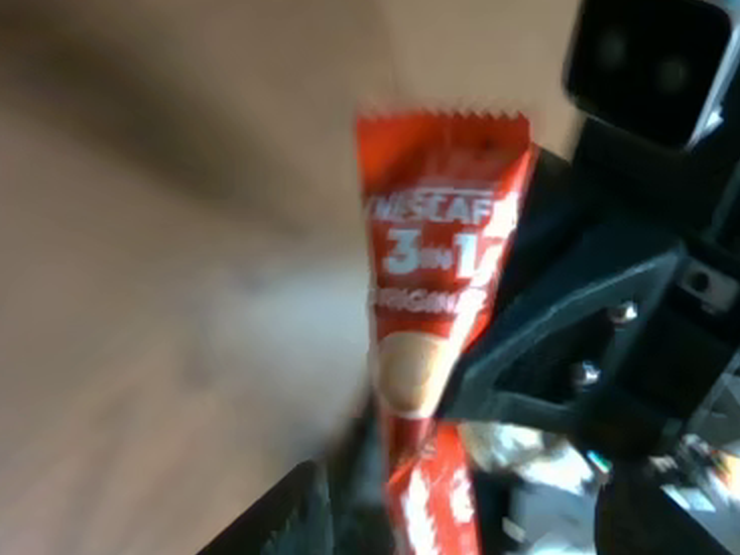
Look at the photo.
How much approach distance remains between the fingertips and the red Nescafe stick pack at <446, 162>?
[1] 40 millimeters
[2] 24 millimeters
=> 1
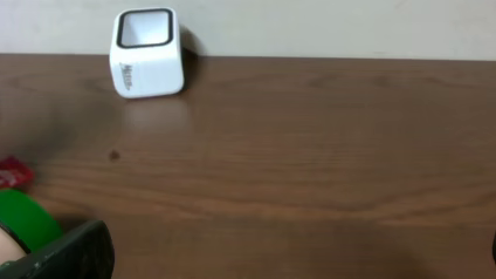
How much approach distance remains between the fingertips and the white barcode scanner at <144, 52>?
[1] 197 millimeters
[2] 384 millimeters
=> 2
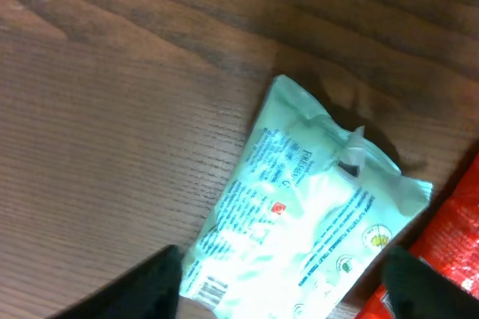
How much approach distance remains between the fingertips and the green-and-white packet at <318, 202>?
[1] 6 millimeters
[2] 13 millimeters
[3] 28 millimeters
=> 3
